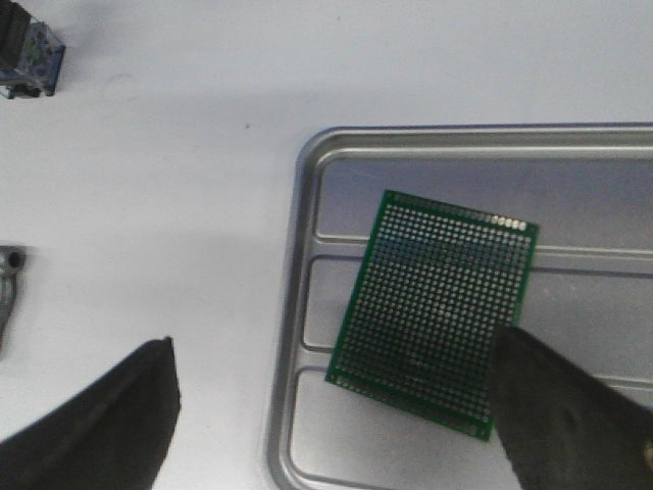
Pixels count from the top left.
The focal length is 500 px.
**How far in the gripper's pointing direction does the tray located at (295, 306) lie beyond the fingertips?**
about 0.082 metres

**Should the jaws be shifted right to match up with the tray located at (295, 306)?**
no

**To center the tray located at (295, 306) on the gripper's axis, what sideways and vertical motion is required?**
left 0.015 metres, down 0.029 metres

